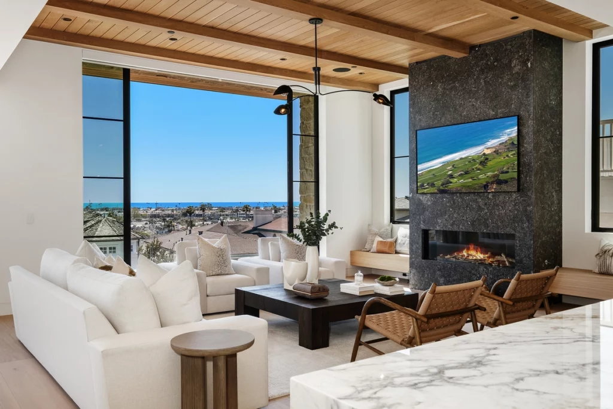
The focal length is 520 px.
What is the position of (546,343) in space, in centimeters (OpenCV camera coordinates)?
(62, 36, 134)

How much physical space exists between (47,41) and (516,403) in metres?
6.41

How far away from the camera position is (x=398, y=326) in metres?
3.72

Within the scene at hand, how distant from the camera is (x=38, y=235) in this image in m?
5.88

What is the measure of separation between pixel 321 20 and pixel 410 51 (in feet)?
6.32

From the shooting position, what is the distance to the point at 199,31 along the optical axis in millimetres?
5660

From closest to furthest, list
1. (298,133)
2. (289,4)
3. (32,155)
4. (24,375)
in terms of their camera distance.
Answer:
1. (24,375)
2. (289,4)
3. (32,155)
4. (298,133)

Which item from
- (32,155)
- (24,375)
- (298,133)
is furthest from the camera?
(298,133)

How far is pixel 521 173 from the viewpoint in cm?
595

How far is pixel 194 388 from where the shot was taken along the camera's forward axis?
2.56m

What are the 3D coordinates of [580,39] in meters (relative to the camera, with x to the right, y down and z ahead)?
(3.11, -1.87, 5.87)

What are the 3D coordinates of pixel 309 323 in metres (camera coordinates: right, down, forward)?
(0.03, 0.99, 4.32)

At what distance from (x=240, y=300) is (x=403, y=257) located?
3.32m

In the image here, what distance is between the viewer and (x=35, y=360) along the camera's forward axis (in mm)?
4082

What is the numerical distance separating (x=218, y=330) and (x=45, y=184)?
410cm

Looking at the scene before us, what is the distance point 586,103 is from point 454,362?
18.8 ft

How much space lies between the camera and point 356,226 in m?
8.67

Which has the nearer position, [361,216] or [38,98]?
[38,98]

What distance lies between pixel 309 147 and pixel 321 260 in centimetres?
244

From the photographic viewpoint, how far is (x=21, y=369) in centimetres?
385

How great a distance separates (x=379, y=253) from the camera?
8.13 m

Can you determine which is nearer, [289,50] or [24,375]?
[24,375]

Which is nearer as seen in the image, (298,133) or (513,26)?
(513,26)
